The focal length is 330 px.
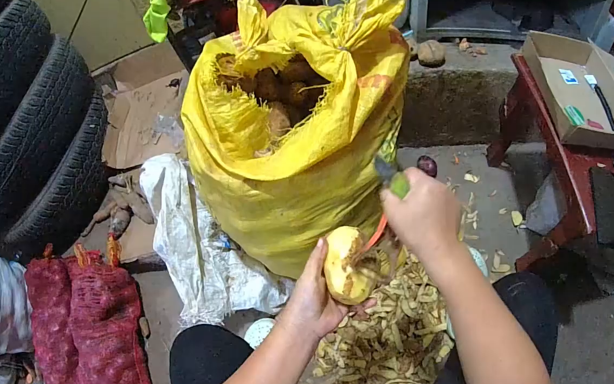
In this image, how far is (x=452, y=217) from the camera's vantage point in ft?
1.09

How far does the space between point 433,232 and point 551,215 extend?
2.271 feet

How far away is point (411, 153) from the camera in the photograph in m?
1.00

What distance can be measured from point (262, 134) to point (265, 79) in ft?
0.53

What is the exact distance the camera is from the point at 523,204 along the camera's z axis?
870mm

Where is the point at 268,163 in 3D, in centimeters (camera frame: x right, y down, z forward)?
(-6.3, -4.8, 54.6)

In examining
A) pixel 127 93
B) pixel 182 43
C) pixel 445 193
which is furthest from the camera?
pixel 127 93

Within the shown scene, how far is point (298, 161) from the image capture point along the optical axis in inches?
19.50

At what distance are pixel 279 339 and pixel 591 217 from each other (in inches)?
21.91

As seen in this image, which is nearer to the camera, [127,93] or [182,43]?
[182,43]

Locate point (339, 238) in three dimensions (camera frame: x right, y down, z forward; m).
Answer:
(0.039, 0.056, 0.399)

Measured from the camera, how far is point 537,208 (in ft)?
2.60

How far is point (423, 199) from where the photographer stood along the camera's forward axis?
333mm

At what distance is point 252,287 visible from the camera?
80.5 cm

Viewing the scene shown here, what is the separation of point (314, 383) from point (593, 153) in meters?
0.85

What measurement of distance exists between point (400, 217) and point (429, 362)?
0.59 m

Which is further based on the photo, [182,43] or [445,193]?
[182,43]

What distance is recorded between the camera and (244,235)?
654 mm

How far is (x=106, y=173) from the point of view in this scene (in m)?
1.02

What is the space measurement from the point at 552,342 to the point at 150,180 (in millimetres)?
1176

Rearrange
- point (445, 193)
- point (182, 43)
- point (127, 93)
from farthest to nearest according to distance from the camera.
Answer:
point (127, 93) → point (182, 43) → point (445, 193)

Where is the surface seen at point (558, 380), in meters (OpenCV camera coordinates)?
(0.704, 0.498, 0.616)
